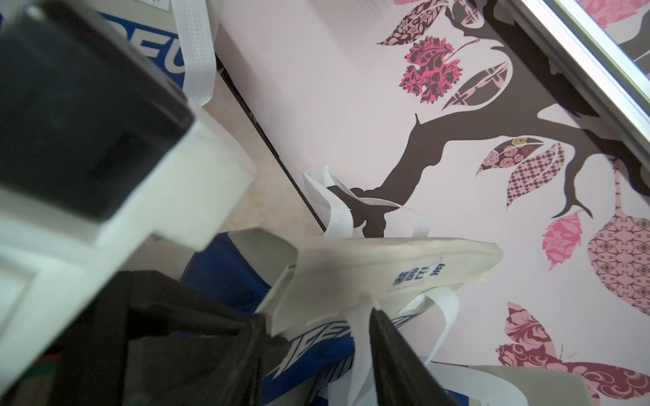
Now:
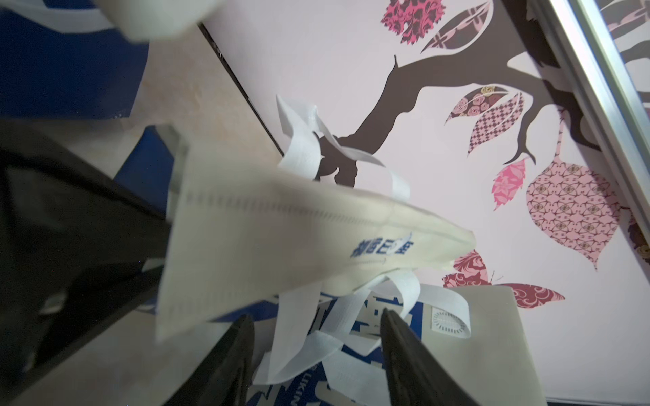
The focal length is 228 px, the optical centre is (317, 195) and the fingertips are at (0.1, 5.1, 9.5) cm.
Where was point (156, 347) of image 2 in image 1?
out of view
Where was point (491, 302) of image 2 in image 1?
[557, 396]
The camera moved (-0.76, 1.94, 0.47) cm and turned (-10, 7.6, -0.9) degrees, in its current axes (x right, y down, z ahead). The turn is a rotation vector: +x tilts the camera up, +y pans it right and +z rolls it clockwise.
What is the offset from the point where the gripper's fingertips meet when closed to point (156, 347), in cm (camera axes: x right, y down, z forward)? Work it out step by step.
In image 1: out of view, so can't triangulate
Estimated depth ≈ 21.8 cm
Right of the camera ≈ -15.3 cm
Down from the camera ≈ 13.6 cm
Offset = (right, down, depth) − fingertips = (-15.3, 13.6, 21.8) − (0.1, 5.1, 9.5) = (-15.4, 8.5, 12.3) cm
If I closed now, would that point be between the fingertips? no
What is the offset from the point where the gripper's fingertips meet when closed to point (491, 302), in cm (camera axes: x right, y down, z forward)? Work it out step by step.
In image 1: (557, 396)
Lens distortion: small, but non-square pixels can throw off triangulation
Estimated depth ≈ 20.0 cm
Right of the camera ≈ 15.3 cm
Down from the camera ≈ 8.8 cm
Offset = (right, down, depth) − fingertips = (15.3, 8.8, 20.0) − (0.1, 5.1, 9.5) = (15.2, 3.7, 10.5) cm
If I closed now, would that point be between the fingertips? no
